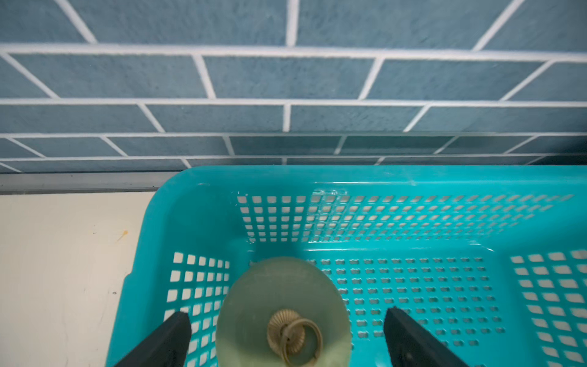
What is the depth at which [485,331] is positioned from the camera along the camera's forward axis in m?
0.200

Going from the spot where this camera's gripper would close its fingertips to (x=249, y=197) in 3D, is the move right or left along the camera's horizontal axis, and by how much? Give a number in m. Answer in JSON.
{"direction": "left", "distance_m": 0.028}

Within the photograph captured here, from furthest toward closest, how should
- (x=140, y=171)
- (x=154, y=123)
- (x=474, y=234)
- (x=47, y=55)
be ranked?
(x=140, y=171) > (x=474, y=234) > (x=154, y=123) > (x=47, y=55)

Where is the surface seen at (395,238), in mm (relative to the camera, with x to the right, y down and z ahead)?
(109, 40, 207)

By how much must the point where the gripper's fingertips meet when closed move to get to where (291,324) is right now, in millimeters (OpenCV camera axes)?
(3, 14, 15)

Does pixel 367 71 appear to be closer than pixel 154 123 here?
Yes

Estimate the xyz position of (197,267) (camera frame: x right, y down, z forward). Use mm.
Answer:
(-64, 48, 147)

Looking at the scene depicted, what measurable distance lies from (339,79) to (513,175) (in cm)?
14.5

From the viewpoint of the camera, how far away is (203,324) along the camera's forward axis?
0.489 ft

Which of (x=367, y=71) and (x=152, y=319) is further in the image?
(x=367, y=71)

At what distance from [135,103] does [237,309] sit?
0.551ft

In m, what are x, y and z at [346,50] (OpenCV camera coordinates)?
(0.038, -0.086, 0.129)

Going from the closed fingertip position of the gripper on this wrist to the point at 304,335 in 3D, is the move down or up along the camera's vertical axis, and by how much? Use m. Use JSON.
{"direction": "down", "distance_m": 0.021}

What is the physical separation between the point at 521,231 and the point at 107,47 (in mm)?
356

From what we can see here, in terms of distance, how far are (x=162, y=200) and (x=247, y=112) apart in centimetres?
9.5

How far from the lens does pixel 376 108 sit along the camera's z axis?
0.172 m

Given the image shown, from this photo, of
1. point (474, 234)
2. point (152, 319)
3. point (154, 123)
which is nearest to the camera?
point (152, 319)

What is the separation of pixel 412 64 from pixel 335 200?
0.100 metres

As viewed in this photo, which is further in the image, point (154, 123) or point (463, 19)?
point (154, 123)

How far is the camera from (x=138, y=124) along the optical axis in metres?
0.187

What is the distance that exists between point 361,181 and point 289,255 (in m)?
0.113

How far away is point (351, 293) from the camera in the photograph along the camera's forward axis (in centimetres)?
20.4

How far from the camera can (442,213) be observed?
0.174m

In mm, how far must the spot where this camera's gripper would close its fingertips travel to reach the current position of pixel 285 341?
25

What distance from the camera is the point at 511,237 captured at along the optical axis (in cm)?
20.1

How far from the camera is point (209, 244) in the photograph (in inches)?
6.37

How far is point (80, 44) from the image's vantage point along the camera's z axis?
12.4 cm
